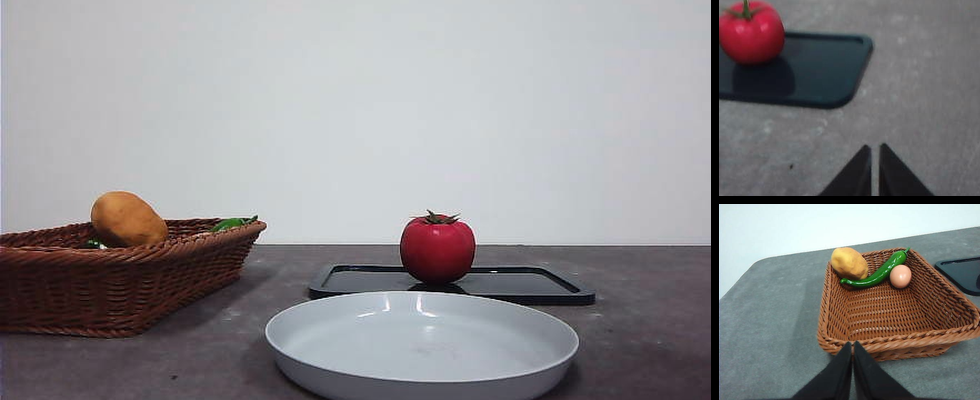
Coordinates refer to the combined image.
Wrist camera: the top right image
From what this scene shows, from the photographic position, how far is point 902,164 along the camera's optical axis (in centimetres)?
10.4

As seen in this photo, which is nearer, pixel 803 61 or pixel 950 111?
pixel 950 111

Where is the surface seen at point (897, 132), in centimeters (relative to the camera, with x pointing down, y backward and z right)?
(3.3, -30.2, 4.6)

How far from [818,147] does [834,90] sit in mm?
81

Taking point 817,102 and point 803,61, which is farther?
point 803,61

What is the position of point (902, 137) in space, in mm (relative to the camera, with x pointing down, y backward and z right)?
(37, -296, 49)

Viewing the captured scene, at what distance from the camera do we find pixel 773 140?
0.306 meters

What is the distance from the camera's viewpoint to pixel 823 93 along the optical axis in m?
0.354

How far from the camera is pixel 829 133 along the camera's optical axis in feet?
1.013

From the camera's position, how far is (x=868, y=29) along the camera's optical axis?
1.597 feet

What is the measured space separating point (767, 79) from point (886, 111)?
149 mm

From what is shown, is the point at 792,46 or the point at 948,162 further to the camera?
the point at 792,46

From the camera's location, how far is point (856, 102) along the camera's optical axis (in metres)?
0.344

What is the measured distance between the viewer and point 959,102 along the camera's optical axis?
0.332m

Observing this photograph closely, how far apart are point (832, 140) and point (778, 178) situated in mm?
57

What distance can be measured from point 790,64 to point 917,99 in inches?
6.58

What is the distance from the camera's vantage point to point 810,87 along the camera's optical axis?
36.5 centimetres
